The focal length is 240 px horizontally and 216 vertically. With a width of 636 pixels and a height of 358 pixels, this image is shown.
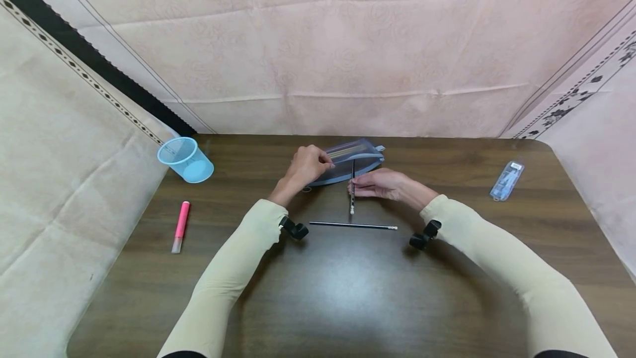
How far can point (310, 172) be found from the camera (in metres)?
0.46

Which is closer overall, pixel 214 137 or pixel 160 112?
pixel 160 112

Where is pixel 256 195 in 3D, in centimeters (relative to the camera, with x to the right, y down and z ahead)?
(-16.1, 4.6, 59.7)

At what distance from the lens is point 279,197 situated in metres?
0.43

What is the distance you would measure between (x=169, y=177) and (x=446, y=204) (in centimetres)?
67.0

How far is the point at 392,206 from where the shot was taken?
535mm

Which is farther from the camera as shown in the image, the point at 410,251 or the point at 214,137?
the point at 214,137

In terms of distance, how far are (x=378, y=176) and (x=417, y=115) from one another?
0.23 m

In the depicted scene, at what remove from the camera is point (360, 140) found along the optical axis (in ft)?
2.11

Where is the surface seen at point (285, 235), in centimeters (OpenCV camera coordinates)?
(-7.6, 13.7, 51.6)

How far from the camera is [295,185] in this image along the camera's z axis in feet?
1.44

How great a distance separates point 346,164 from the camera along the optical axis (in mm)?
600

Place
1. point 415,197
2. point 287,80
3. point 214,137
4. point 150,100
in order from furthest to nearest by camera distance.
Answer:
point 214,137 → point 150,100 → point 287,80 → point 415,197

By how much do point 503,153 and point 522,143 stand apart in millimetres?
72

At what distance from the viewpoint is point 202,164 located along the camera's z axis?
628 millimetres

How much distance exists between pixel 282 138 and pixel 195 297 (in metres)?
0.50

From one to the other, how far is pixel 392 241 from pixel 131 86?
2.221 ft

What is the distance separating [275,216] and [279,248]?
12.8 centimetres

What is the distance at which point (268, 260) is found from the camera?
0.48 meters

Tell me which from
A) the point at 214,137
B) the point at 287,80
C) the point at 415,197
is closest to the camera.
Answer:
the point at 415,197

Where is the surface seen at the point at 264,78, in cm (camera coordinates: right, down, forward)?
(-11.8, -23.6, 49.8)

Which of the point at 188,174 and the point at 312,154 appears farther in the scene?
the point at 188,174

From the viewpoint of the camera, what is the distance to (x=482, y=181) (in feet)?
1.83
